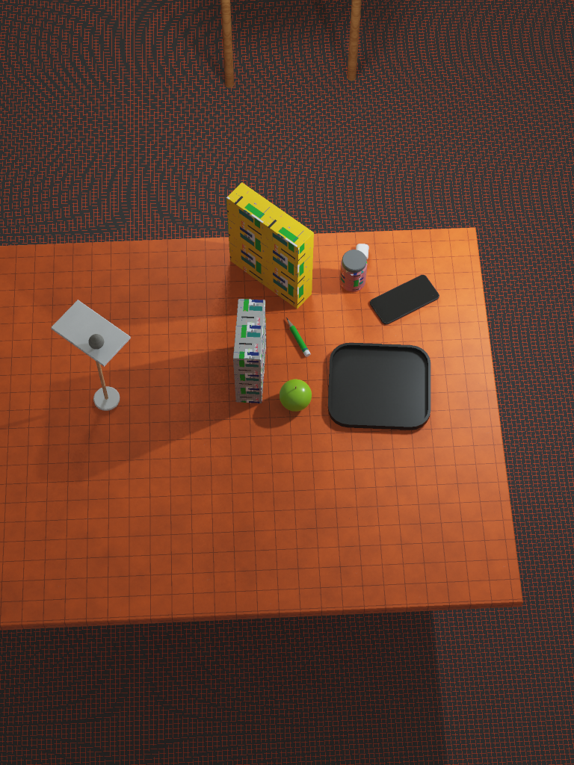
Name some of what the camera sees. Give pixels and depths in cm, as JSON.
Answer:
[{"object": "marker", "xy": [298, 338], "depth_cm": 338.1}, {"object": "tray", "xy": [380, 386], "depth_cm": 333.7}]

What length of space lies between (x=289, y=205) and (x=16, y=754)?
5.740 ft

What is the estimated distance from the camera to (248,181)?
434.7 cm

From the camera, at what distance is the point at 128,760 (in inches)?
140.44

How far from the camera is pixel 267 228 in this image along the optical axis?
3.23 metres

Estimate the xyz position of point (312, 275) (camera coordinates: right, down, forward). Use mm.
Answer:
(58, -249, 3373)

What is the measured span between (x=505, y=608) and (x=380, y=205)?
50.25 inches

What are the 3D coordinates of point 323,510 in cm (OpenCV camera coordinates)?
(8.1, 28.2, 320.1)

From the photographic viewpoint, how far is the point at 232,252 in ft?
11.32

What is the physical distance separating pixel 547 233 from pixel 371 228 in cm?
51.5

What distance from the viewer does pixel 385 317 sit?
3414 millimetres

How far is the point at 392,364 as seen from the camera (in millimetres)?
3364

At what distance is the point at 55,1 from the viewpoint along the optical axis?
4.66 m

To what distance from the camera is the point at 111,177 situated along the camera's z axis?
14.282ft

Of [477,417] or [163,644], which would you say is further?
[163,644]

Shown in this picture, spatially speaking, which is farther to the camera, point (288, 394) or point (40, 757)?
point (40, 757)

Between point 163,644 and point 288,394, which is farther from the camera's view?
point 163,644

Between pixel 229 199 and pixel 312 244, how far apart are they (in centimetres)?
21.0
